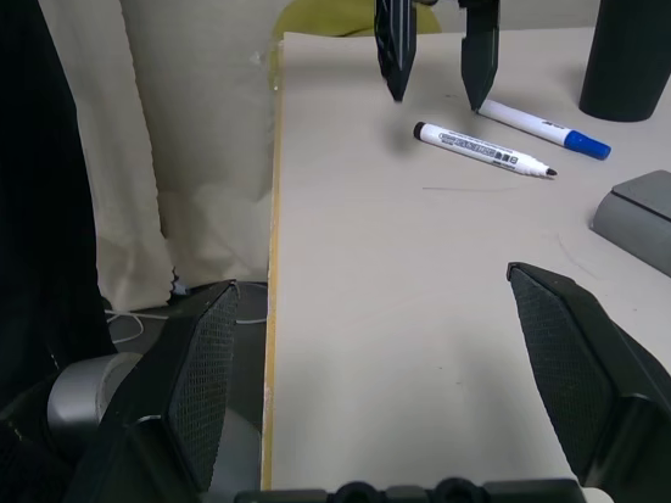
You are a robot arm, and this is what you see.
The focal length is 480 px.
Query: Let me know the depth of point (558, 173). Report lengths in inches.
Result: About 13.6 in.
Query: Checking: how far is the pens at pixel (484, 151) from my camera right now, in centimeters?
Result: About 35.8 cm.
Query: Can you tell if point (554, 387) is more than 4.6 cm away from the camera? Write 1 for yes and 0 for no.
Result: 1
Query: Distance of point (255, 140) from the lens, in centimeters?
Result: About 126.7 cm.
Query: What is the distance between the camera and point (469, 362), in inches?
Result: About 8.3 in.
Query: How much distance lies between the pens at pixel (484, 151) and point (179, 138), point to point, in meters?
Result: About 1.049 m.
